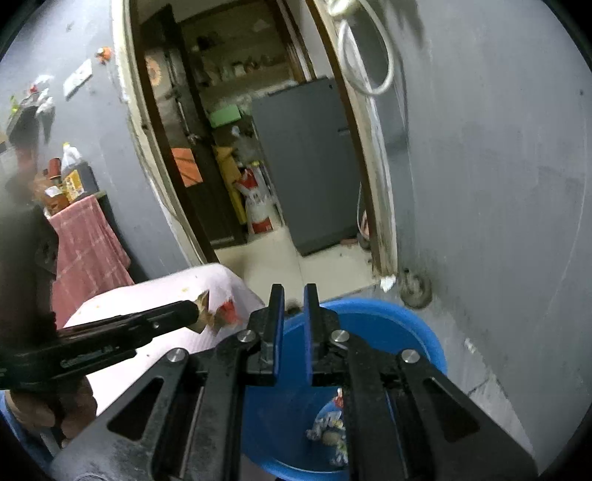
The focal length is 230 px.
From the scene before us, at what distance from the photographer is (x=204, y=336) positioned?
9.29 inches

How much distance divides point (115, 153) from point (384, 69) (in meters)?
0.934

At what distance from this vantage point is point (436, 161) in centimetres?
52.6

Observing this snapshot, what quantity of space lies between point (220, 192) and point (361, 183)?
100.1 cm

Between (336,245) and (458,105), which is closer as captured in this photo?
(458,105)

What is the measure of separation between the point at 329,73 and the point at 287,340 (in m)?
1.438

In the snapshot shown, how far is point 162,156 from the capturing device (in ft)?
2.182

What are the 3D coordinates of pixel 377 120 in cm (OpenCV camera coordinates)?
(27.2, -36.2, 62.0)

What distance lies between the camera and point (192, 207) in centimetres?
81.9

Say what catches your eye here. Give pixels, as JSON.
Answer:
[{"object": "small dark scrap", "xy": [294, 303]}]

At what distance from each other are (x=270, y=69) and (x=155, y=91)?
959 mm

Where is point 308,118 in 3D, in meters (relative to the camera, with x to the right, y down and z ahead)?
(0.075, -0.535, 0.945)

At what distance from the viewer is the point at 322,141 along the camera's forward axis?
3.275 feet

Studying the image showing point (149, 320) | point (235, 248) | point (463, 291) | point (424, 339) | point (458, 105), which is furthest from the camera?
point (235, 248)

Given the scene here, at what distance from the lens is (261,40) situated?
4.617 ft

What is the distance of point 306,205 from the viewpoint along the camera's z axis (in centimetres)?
112.2

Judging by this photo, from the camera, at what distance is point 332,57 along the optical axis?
59.8 cm

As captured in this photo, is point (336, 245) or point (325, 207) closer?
point (325, 207)
